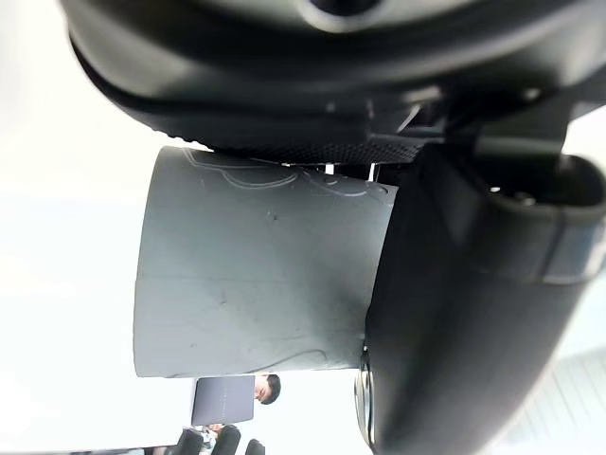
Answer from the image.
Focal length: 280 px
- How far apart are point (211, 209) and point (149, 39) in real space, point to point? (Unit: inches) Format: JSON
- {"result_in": 1.5}
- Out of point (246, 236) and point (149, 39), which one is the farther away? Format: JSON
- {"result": "point (246, 236)"}
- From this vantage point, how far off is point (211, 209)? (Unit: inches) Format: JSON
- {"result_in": 2.8}
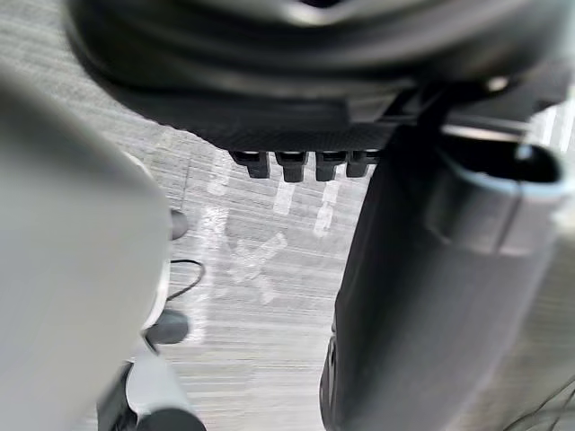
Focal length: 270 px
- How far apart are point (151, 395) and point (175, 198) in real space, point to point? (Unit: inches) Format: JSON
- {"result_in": 15.8}
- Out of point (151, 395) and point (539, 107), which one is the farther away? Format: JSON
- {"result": "point (151, 395)"}
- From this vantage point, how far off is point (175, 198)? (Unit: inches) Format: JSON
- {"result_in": 23.6}
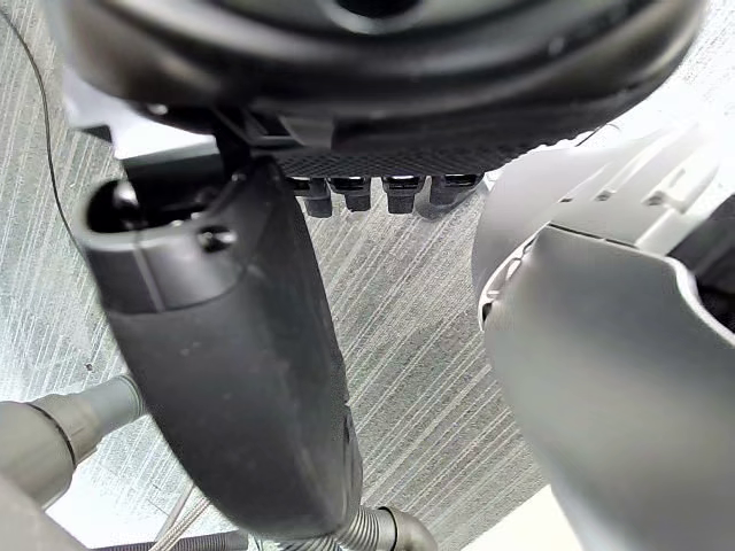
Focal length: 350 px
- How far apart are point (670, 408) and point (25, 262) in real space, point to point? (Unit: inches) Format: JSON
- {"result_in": 47.8}
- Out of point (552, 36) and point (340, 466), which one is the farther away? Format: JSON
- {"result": "point (340, 466)"}
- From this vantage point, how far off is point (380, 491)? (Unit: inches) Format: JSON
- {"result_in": 31.3}
